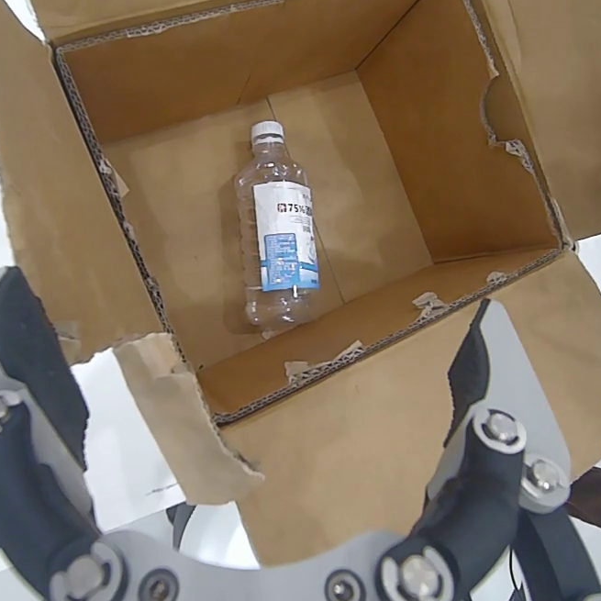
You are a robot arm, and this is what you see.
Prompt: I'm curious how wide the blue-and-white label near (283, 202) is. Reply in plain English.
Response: Looks like 4.7 cm.

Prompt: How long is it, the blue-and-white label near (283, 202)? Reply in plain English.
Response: I'd guess 8.9 cm.

